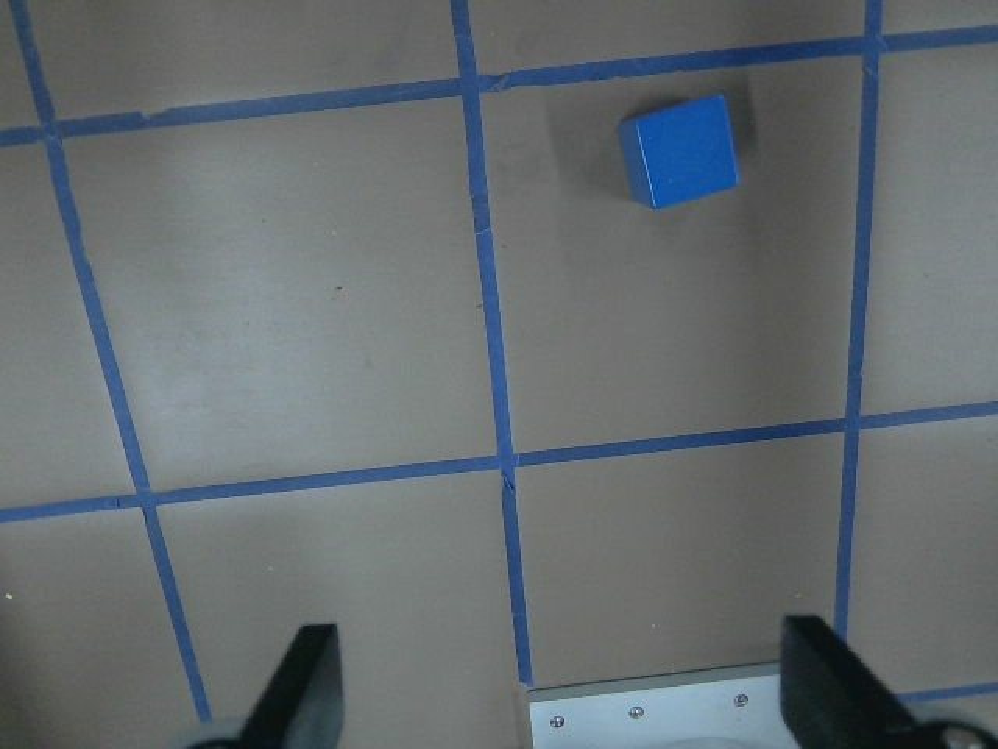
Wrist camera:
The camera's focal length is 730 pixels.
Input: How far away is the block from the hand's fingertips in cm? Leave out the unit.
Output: 30.3
